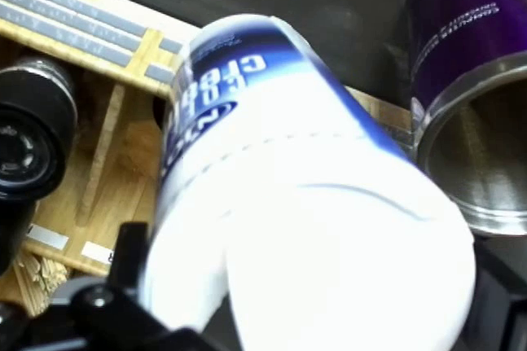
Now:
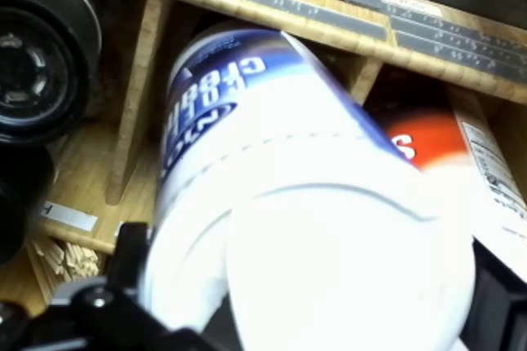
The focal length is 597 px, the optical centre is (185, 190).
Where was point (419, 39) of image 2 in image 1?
hidden
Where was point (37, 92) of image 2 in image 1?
[25, 165]
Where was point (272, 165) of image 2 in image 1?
moved
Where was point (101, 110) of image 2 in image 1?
[77, 141]
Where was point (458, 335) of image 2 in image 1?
moved
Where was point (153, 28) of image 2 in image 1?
[118, 106]
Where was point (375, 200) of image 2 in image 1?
moved
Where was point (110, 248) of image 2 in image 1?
[77, 264]
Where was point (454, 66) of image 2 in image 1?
hidden
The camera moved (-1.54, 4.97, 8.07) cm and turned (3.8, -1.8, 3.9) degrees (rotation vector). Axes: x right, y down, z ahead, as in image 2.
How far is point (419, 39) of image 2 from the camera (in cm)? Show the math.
Match in image 1: hidden, so can't triangulate
Depth ≈ 26.2 cm
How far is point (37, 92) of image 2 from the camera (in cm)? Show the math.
Match in image 1: (25, 165)
Lens distortion: small
With the camera's turn undone = (25, 165) rotated by (-3.8, 1.8, -3.9) degrees = (45, 215)
Parallax in y = 215 - 92 = 123 px
Pixels from centre = 215 - 190 = 25 px
Depth = (focal length × move down - pixels from centre × move ahead) / parallax = (597 × 4.97 - 25 × 8.07) / 123 = (2967.09 - 201.75) / 123 = 2765.34 / 123 = 22.5 cm
